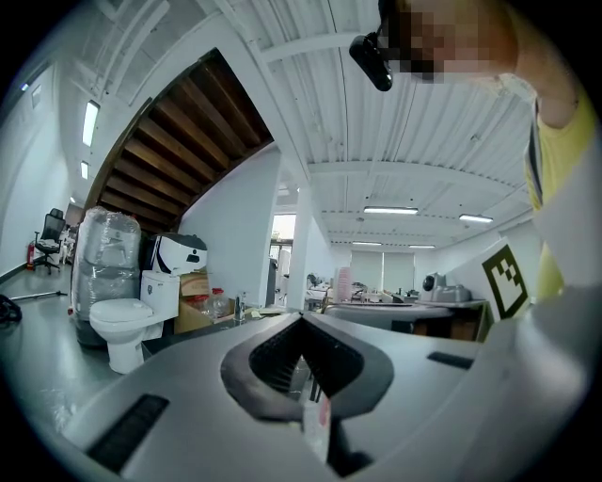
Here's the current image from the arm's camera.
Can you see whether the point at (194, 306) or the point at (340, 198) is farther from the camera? the point at (340, 198)
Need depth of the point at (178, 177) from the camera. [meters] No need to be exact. roughly 1.5 meters
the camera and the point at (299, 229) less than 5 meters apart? yes
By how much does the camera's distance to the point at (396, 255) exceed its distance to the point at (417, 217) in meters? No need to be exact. roughly 1.6 meters
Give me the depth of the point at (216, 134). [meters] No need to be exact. roughly 1.3 meters
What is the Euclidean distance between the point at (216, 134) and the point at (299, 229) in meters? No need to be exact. roughly 1.8 meters
